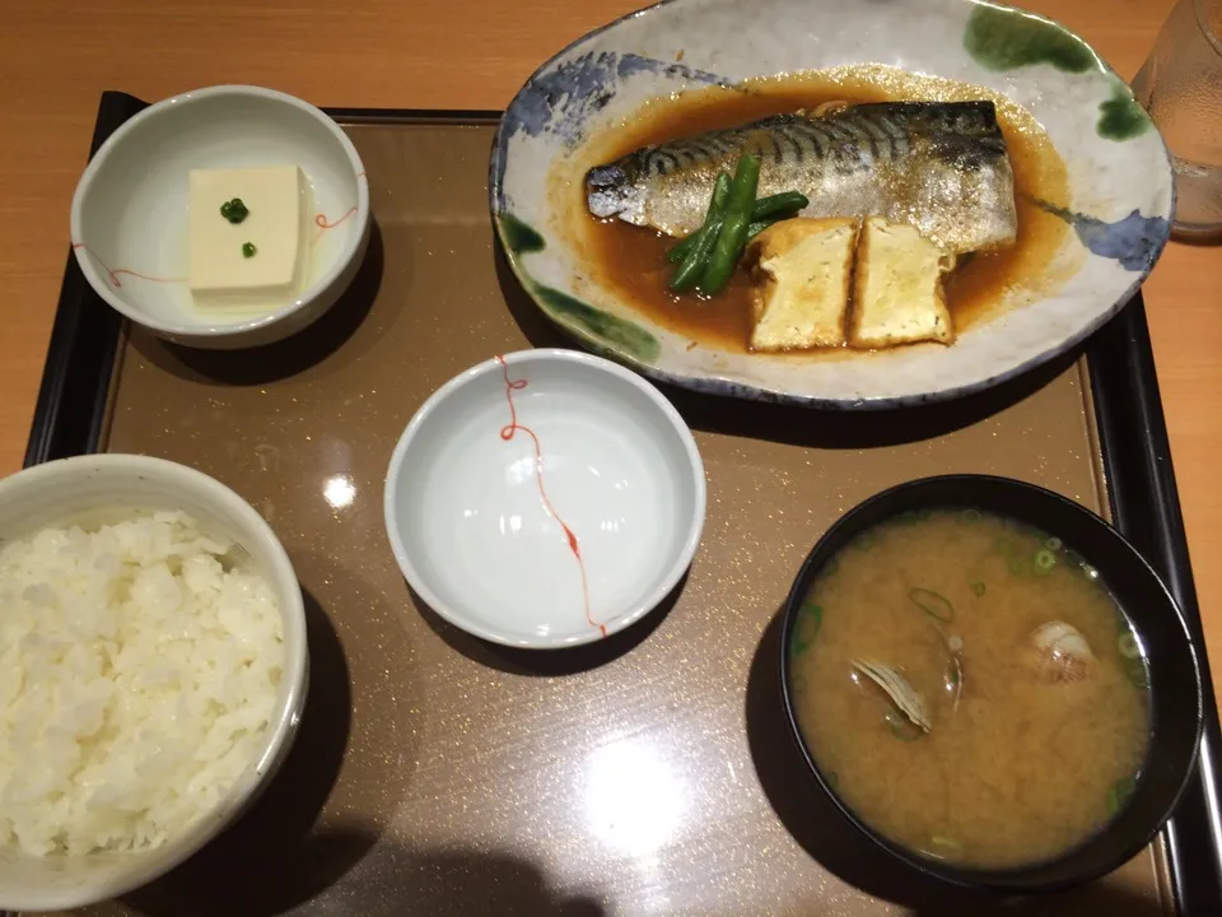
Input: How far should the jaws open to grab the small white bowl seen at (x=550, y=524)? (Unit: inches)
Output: 4.0
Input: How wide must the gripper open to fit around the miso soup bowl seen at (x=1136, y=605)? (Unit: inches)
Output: 4.3
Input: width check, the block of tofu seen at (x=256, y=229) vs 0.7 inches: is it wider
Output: Yes.
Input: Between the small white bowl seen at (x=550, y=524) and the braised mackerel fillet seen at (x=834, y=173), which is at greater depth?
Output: braised mackerel fillet
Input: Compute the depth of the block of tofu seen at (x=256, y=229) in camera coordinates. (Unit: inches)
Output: 13.7
